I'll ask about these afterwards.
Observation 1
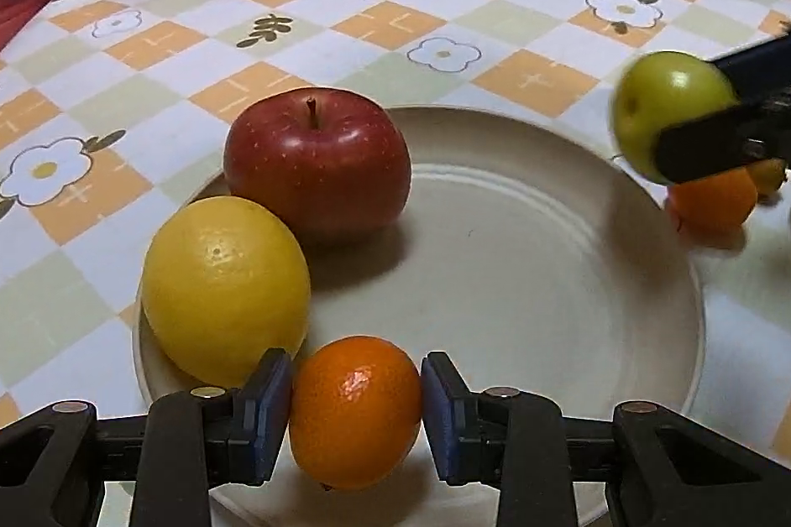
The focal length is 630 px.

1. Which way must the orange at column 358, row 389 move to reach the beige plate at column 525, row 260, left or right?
right
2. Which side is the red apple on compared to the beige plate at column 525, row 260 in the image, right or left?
left
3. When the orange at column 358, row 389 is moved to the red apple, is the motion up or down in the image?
up
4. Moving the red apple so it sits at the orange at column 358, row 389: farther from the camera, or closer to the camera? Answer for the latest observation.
closer
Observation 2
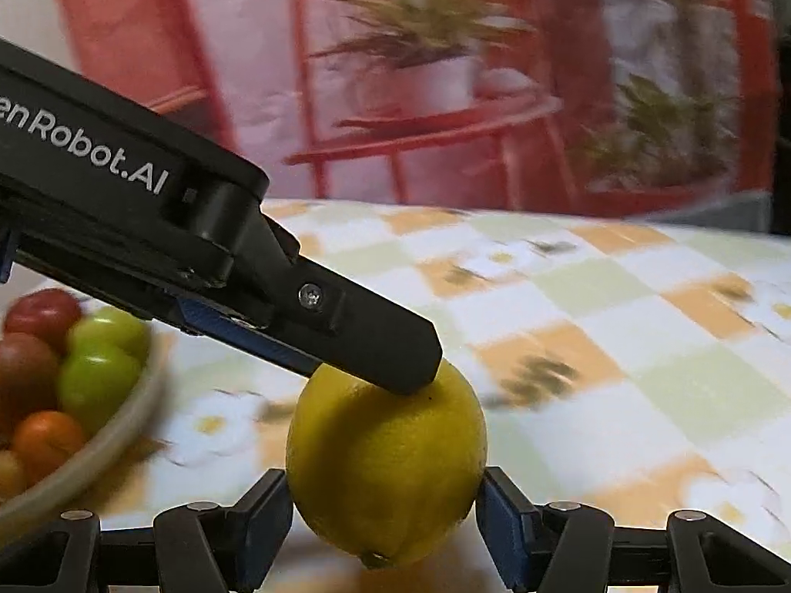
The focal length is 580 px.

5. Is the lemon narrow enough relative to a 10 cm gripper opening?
yes
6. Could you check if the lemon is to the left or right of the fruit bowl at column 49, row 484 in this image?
right
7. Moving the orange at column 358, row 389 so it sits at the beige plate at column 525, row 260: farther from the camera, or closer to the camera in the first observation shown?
farther
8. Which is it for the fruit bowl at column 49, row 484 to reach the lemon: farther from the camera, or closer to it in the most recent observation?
closer
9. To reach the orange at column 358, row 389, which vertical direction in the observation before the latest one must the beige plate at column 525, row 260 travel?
down
